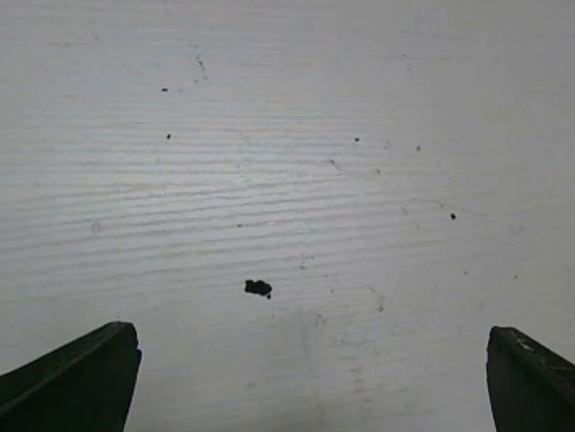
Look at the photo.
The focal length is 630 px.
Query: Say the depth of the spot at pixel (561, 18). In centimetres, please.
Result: About 28.4 centimetres.
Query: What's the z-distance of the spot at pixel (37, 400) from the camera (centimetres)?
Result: About 10.2 centimetres.
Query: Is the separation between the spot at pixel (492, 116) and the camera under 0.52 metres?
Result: Yes.
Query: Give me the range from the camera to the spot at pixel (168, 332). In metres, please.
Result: About 0.231 metres.
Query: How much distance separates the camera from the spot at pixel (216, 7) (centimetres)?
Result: About 25.5 centimetres.
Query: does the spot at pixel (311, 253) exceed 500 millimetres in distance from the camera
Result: No.
